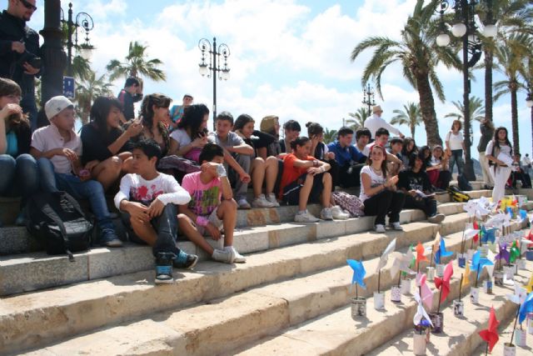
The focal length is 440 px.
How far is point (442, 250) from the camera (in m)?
5.090
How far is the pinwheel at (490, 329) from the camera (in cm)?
342.6
